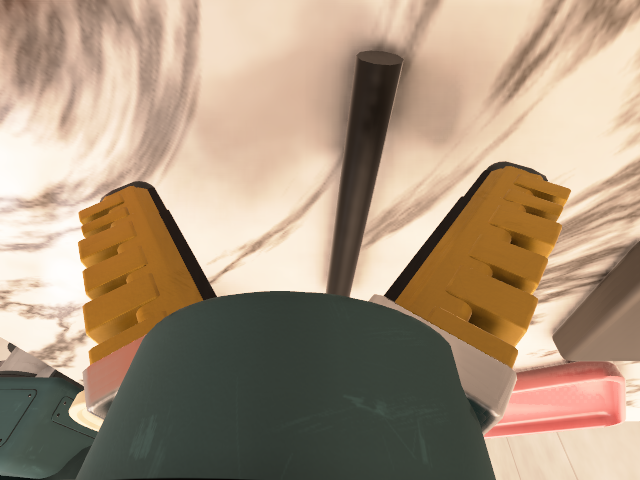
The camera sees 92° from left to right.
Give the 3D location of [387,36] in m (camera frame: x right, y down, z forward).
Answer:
(0.023, -0.069, 0.105)

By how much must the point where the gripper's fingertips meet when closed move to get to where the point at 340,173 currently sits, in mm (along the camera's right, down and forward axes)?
(11, -18, 27)

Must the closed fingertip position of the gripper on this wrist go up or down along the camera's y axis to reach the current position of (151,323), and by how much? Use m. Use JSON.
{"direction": "down", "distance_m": 0.031}

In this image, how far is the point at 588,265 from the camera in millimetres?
183

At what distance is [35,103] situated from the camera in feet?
0.415

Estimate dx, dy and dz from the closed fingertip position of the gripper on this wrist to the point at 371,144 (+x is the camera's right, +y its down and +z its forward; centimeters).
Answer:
(2.1, -2.3, -0.1)

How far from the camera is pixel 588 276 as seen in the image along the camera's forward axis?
0.624ft

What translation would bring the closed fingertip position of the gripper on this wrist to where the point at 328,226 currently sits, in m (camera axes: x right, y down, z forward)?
(0.006, 0.005, 0.051)

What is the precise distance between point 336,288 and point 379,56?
0.121 metres

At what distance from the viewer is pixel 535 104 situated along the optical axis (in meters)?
0.119

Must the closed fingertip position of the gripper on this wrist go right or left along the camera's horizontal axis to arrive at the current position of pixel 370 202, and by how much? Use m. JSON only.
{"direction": "right", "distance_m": 0.025}

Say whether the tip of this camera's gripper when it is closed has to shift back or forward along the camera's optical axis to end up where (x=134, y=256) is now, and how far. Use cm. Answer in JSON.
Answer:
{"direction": "back", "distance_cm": 3.7}

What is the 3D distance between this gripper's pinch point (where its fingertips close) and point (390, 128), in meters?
0.047

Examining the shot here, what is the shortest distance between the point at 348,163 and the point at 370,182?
0.042ft

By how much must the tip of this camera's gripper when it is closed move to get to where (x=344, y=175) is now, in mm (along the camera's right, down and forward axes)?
(12, -15, 14)

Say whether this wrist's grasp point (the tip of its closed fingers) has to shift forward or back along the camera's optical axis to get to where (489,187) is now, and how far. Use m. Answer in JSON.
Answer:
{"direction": "back", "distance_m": 0.027}

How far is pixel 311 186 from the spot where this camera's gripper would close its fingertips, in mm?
36

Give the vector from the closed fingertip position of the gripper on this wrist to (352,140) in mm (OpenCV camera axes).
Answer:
(14, -25, 1)

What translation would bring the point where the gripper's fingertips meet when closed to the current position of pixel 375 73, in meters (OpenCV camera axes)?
(0.020, -0.041, -0.018)
